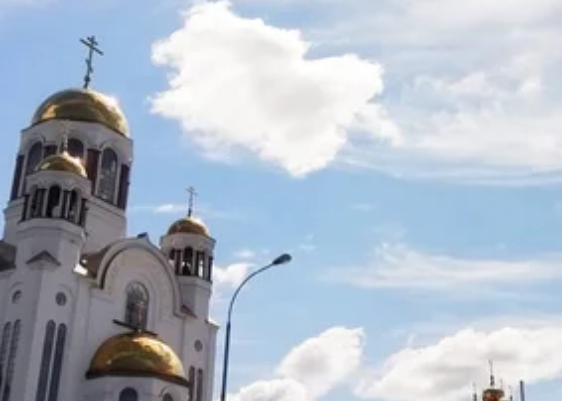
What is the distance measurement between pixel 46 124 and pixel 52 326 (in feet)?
41.2

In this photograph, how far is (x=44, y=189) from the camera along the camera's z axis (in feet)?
141

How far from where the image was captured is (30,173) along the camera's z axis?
4711 cm

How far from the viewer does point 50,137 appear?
48.7 metres

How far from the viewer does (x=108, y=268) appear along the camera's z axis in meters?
44.3

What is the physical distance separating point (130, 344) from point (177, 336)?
630 cm

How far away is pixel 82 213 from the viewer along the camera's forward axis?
4406 cm

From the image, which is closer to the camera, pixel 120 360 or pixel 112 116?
pixel 120 360

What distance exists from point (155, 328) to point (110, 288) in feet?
11.8

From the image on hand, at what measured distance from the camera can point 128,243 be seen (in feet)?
149

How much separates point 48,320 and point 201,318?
10078 mm

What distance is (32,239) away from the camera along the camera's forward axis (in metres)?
42.0

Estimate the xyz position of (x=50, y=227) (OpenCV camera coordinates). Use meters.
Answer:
(-9.93, 1.12, 42.11)

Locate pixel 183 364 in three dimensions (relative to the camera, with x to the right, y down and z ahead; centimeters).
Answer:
(-465, 793, 4682)

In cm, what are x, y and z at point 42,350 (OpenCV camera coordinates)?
(-965, 608, 3997)

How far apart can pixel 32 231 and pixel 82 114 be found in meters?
9.28

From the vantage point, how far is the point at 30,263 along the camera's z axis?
135 ft

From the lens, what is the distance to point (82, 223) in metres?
43.8

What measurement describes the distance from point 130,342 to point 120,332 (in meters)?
2.39
